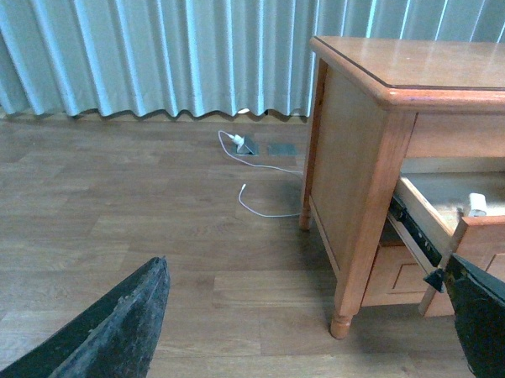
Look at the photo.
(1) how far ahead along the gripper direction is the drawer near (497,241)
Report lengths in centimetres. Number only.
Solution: 20.4
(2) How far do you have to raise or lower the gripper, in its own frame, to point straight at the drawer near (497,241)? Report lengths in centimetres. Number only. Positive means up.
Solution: -14.2
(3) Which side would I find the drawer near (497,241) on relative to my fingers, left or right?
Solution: right
